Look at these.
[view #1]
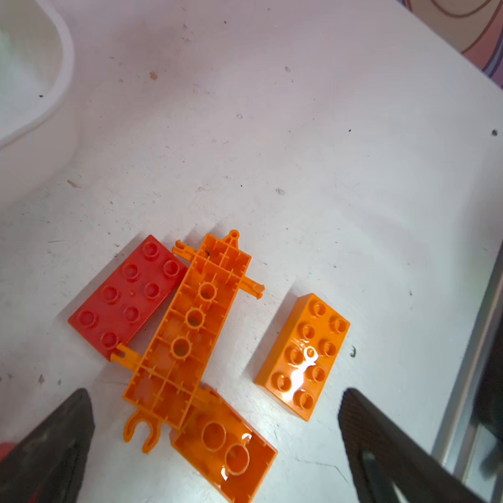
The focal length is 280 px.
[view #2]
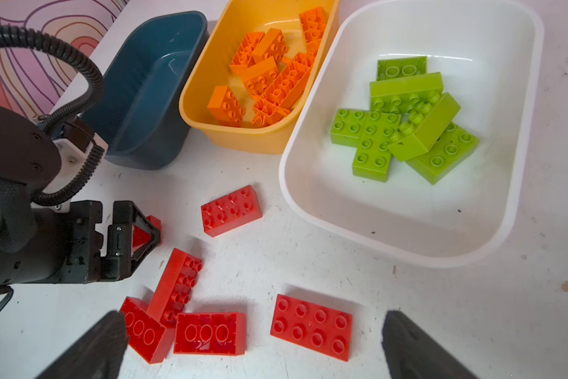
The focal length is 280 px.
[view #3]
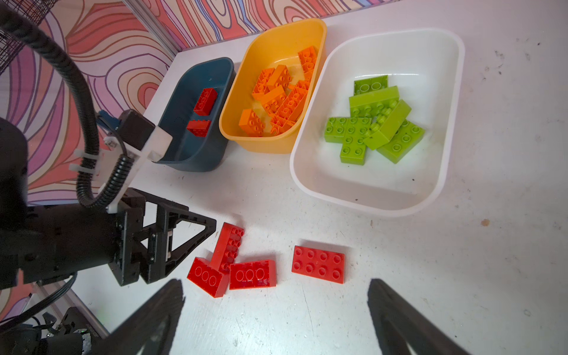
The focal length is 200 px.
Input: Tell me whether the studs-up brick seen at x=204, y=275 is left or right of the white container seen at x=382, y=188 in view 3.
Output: left
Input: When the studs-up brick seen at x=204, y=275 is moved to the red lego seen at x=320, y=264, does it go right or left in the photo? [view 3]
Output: right
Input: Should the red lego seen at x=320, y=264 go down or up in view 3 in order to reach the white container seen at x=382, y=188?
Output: up
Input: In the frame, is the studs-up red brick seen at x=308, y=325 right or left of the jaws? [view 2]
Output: right
